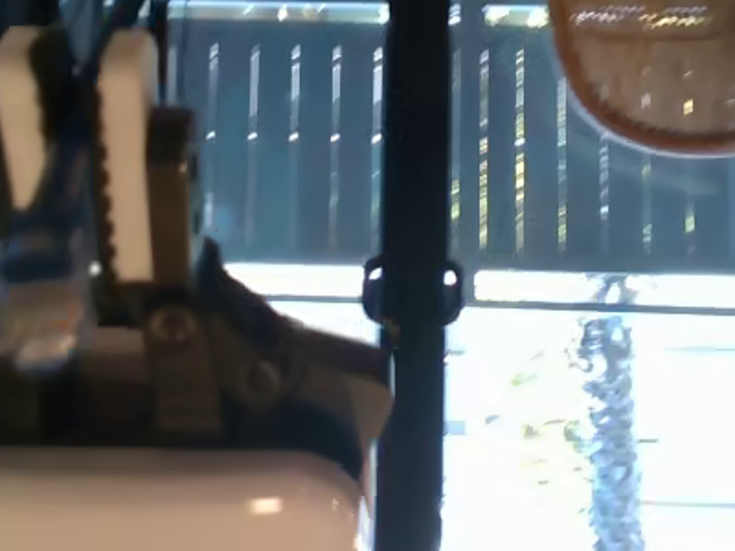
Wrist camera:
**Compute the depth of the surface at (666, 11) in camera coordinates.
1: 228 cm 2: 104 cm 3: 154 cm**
1

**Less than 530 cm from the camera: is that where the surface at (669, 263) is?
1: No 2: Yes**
2

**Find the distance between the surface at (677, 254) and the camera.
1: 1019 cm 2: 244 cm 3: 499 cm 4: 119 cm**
2

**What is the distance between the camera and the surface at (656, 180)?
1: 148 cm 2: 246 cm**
2

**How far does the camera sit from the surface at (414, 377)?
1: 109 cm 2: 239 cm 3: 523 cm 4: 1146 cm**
2

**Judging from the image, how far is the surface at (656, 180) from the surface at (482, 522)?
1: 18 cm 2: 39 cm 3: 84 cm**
3

